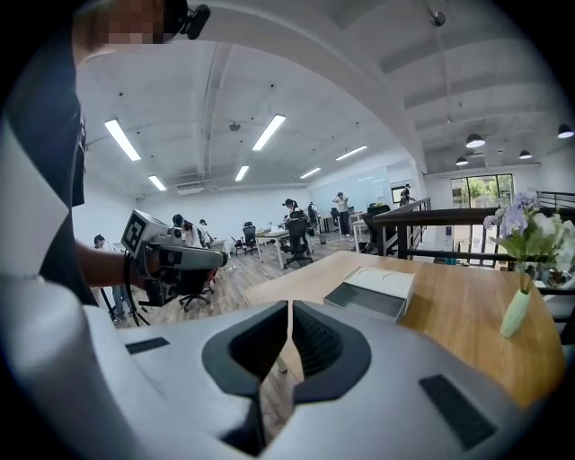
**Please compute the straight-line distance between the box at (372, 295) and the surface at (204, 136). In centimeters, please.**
roughly 405.1 cm

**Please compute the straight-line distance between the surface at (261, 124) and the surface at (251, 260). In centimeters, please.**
roughly 380.7 cm

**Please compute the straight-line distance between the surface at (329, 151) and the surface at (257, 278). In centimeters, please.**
roughly 534.2 cm

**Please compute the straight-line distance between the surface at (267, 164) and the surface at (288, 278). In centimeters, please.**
roughly 543.2 cm

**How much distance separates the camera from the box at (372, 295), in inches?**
The camera is 16.4 in from the box at (372, 295).

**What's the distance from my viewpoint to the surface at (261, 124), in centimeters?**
Somewhere near 283.6 cm.

